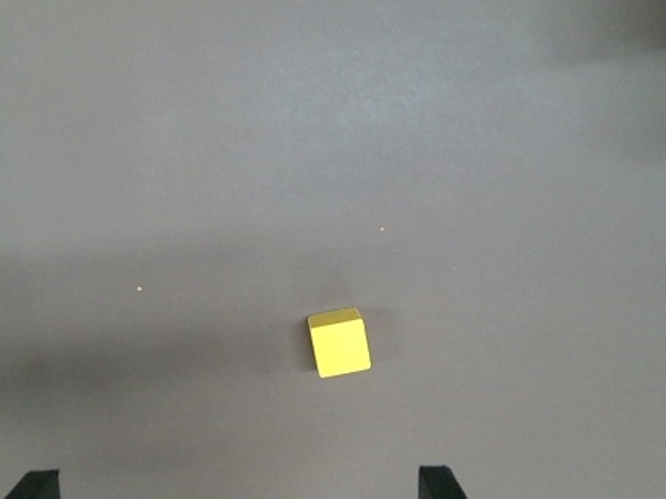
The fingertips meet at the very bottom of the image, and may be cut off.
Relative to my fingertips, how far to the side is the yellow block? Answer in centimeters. 7.1 to the right
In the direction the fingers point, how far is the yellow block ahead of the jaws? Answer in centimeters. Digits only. 39.6
